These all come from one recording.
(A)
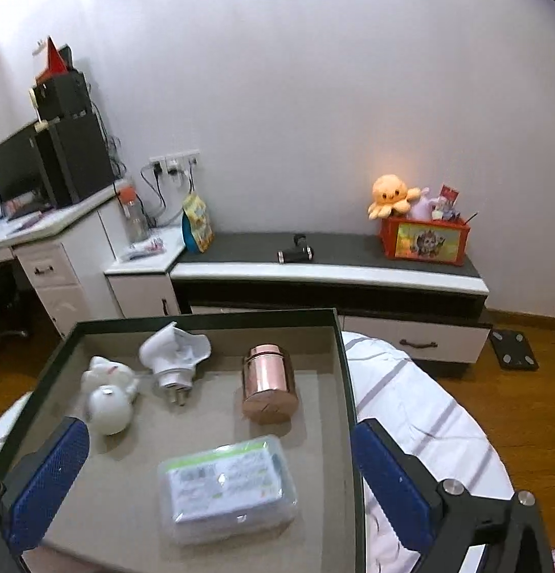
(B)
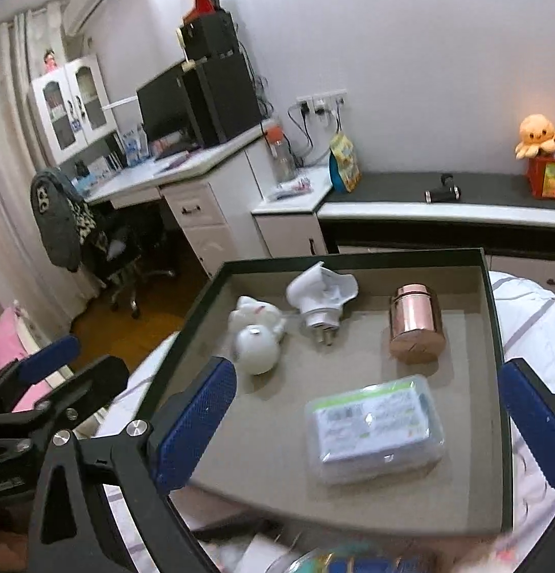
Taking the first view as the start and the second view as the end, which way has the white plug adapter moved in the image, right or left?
Right.
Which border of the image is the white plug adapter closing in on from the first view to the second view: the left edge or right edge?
Right edge.
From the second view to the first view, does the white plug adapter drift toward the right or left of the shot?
Left.
